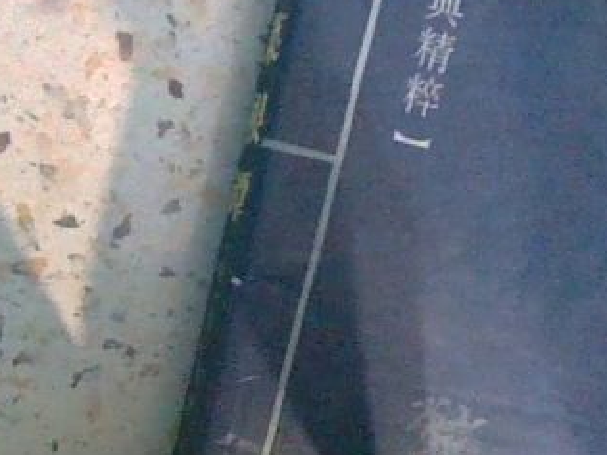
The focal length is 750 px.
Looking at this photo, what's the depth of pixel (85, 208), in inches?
Around 3.2 inches.
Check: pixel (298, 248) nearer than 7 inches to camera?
Yes.
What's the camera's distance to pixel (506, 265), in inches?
Around 3.6 inches.
